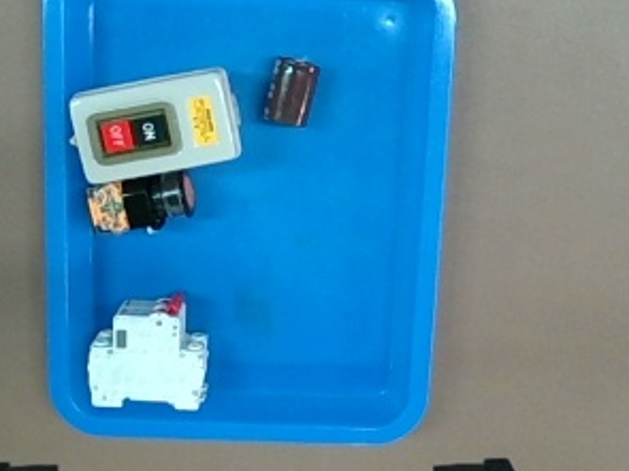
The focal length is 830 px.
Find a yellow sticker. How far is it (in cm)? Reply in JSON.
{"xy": [199, 105], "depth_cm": 51.3}
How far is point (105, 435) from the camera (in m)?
0.576
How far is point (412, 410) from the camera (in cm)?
57.8
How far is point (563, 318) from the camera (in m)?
0.599
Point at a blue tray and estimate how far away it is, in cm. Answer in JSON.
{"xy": [303, 261], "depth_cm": 58.7}
